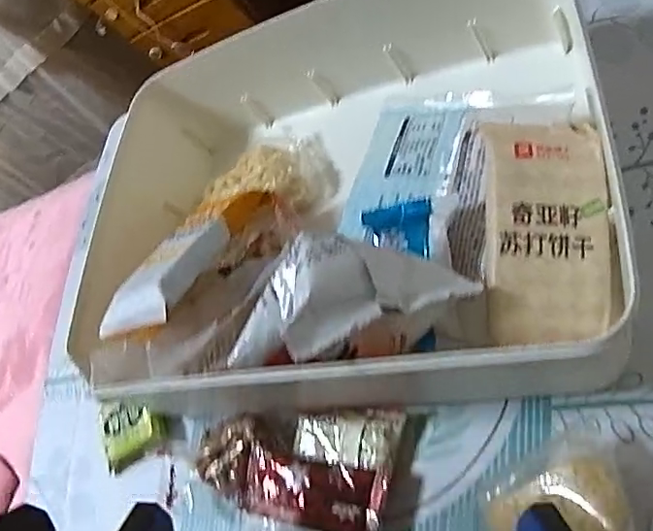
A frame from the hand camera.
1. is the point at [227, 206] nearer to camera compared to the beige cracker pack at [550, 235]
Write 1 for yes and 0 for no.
0
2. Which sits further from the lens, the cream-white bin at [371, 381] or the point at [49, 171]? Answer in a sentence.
Of the point at [49, 171] and the cream-white bin at [371, 381], the one farther from the camera is the point at [49, 171].
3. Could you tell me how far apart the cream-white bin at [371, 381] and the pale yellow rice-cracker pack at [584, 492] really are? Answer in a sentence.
Between the cream-white bin at [371, 381] and the pale yellow rice-cracker pack at [584, 492], the distance is 9.9 cm.
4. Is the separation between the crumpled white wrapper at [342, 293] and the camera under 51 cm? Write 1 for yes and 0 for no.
1
